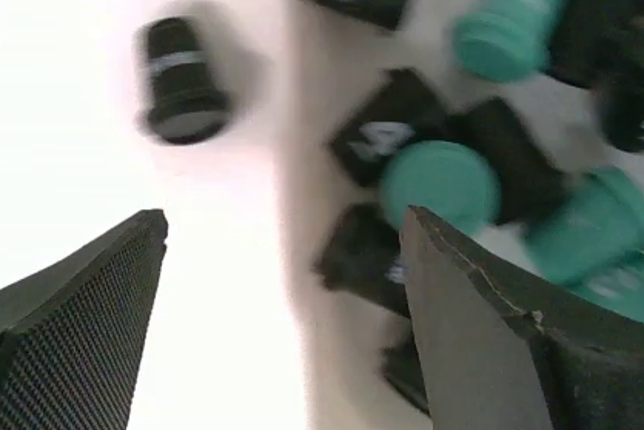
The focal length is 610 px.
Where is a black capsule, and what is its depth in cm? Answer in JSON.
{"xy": [191, 110], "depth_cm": 21.9}
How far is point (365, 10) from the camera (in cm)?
23.2
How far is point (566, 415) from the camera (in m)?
0.065
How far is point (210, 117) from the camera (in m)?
0.225
